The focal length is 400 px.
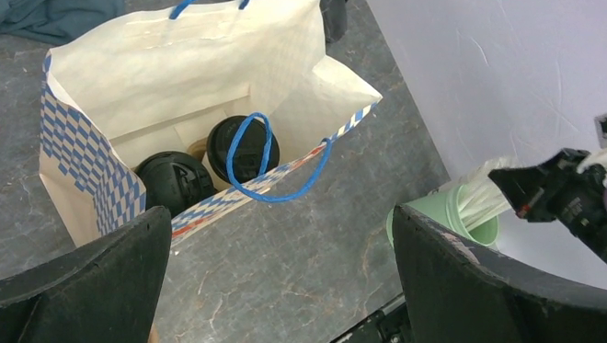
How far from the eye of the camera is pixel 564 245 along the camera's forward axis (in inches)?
31.79

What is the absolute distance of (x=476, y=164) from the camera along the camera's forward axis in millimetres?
901

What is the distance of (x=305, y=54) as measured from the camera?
41.8 cm

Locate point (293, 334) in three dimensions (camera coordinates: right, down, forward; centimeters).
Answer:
(-1.5, 23.6, 58.1)

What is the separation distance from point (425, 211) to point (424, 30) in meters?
0.451

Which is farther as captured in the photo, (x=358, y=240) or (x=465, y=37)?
(x=465, y=37)

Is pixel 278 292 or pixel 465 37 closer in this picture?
pixel 278 292

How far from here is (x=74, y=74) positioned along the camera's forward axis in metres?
0.309

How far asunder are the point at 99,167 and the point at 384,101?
674 mm

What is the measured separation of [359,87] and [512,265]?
0.336 meters

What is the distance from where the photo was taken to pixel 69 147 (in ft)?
1.038

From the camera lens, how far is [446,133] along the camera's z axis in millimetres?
932

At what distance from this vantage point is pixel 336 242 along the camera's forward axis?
0.674 m

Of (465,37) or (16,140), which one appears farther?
(465,37)

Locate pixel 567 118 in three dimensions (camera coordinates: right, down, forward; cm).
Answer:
(48.3, -9.8, 74.3)

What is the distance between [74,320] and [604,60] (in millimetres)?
846

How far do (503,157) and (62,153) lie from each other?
0.814 m

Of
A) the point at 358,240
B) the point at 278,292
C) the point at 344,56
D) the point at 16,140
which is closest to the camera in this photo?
the point at 16,140

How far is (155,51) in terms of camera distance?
359 millimetres

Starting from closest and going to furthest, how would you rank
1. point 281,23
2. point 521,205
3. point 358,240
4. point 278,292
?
point 281,23 < point 521,205 < point 278,292 < point 358,240

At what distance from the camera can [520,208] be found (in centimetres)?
52.2

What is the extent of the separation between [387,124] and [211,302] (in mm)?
513

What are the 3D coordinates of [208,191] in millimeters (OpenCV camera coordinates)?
(-105, 22, 432)
